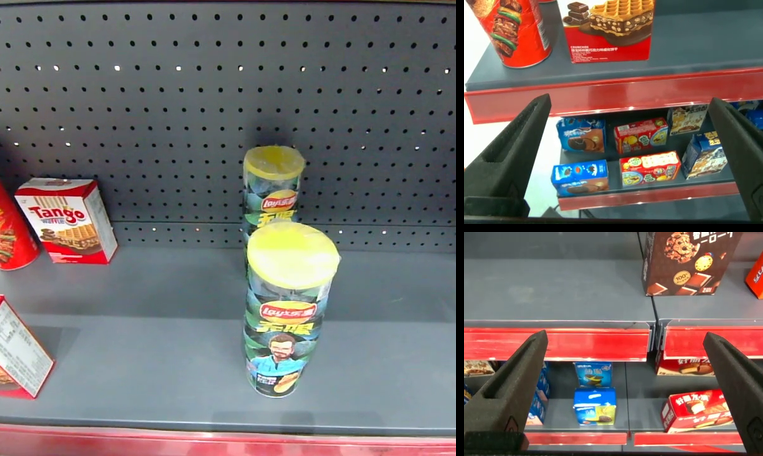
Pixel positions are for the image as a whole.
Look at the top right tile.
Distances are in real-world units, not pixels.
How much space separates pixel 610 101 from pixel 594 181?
1.023 ft

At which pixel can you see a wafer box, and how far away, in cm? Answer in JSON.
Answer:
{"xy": [607, 28], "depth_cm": 21.6}

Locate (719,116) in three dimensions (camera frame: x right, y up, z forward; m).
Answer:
(0.060, -0.002, 0.115)

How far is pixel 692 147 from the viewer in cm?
47.1

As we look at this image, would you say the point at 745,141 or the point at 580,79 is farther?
the point at 580,79

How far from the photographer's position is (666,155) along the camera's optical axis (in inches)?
19.87

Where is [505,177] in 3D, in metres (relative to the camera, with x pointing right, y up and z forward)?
(-0.040, -0.025, 0.076)

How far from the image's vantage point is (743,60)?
0.240 m

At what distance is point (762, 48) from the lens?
0.840 feet

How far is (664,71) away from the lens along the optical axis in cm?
23.8

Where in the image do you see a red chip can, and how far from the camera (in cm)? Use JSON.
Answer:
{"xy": [514, 31], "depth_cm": 22.1}

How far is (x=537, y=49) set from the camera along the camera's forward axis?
9.63 inches

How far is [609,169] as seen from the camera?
1.842ft

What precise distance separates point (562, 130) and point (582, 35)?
38.5 cm

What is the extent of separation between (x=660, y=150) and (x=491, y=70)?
0.481 meters

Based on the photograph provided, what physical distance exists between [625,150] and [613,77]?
1.267ft

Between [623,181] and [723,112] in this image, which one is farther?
[623,181]

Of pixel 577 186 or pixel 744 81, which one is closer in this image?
pixel 744 81

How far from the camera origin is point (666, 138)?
59.1 centimetres
